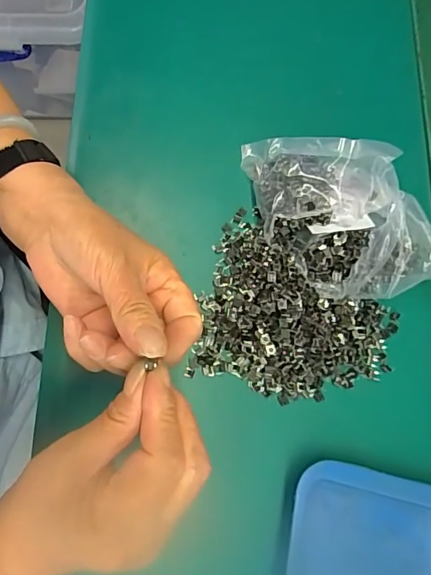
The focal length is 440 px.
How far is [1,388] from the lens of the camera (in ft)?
1.319

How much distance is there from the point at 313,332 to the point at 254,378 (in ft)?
0.176

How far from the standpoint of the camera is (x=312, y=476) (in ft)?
1.090

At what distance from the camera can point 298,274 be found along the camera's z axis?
1.158 feet

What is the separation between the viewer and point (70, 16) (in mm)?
701

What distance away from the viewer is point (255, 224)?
359 millimetres

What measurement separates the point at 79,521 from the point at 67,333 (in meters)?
0.089

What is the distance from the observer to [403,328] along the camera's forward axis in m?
0.380

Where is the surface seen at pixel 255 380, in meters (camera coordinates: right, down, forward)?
(0.022, 0.061, 0.343)

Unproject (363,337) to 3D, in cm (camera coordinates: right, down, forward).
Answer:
(10.1, 3.0, 36.4)

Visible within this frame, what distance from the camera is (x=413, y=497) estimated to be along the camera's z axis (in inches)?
13.52

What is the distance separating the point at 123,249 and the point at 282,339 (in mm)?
145

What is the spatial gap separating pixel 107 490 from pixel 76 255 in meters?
0.116

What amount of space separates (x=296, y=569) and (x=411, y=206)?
257 millimetres

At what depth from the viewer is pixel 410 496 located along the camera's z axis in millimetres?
343

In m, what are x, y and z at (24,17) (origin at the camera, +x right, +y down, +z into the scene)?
(-0.355, -0.503, 0.689)

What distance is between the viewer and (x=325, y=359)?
352 mm
